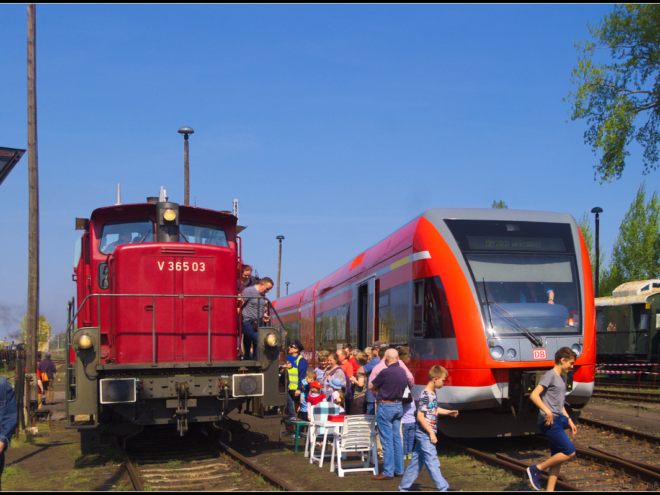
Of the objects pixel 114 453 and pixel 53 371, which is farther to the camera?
pixel 53 371

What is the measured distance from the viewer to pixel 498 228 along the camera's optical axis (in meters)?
9.48

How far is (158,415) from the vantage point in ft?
27.1

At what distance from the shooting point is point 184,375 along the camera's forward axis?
27.1ft

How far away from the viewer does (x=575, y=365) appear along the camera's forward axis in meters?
8.87

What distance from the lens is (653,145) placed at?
17067 millimetres

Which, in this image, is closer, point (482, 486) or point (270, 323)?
point (482, 486)

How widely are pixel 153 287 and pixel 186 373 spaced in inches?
52.7

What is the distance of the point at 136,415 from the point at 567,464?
5.90 meters

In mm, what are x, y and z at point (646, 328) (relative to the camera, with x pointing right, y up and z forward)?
(11755, -3006, 22358)

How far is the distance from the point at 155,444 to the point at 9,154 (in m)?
5.45

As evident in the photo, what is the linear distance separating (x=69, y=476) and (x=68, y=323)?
2.12 meters

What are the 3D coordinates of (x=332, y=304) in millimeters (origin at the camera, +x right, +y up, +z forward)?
(79, -1632, 16988)

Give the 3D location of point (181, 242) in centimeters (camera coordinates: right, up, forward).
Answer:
(-226, 7, 904)

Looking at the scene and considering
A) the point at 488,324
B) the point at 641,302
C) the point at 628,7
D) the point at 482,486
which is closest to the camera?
the point at 482,486

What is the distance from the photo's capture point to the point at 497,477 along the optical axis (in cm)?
758

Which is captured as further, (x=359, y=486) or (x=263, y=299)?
(x=263, y=299)

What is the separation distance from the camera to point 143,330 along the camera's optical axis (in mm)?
8646

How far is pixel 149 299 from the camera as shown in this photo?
8.69m

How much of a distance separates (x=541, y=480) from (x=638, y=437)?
11.7 ft

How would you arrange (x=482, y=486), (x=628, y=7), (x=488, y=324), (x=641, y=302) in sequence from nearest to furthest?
(x=482, y=486)
(x=488, y=324)
(x=628, y=7)
(x=641, y=302)

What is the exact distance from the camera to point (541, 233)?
377 inches

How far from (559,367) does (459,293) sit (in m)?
2.46
